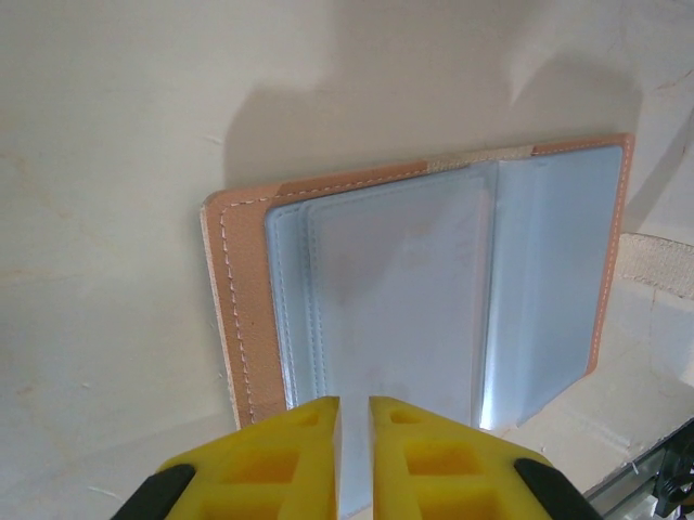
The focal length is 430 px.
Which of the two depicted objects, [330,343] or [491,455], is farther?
[330,343]

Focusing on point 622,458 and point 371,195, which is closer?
point 371,195

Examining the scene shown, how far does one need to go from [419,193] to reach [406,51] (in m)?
0.034

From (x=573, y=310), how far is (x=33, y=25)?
0.175 m

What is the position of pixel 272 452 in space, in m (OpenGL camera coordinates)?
(-0.013, -0.032, -0.071)

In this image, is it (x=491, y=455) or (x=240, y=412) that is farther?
(x=240, y=412)

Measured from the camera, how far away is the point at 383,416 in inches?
3.14

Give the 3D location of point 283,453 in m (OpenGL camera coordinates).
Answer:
(-0.011, -0.033, -0.071)

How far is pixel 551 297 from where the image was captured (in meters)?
0.150

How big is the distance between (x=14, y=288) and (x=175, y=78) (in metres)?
0.047

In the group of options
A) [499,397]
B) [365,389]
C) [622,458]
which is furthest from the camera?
[622,458]

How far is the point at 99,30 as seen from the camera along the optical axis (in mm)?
70

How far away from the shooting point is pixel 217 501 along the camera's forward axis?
0.058 meters

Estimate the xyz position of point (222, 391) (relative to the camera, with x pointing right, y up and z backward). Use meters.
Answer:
(-0.030, -0.032, -0.101)

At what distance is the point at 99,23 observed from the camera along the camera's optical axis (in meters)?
0.070

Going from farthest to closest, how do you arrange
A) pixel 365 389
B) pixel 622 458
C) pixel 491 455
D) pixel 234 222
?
pixel 622 458 > pixel 365 389 > pixel 234 222 > pixel 491 455

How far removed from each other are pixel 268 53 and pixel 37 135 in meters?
0.044

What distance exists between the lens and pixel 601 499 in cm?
26.1

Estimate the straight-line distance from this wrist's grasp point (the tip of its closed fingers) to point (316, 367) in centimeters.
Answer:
1.6

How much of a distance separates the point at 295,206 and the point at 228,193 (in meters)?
0.014

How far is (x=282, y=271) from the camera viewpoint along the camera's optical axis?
0.304 feet

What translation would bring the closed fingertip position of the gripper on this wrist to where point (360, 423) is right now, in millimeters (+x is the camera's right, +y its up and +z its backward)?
(2, -10, -23)

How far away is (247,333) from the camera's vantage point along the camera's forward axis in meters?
0.095

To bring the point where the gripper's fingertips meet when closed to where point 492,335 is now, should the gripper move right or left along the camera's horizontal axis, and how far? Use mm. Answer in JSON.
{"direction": "right", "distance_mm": 46}

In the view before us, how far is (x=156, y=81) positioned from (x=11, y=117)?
0.023 metres

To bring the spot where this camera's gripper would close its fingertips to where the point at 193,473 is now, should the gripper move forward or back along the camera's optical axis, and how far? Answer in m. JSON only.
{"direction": "back", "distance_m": 0.031}

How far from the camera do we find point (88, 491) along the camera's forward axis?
0.298ft
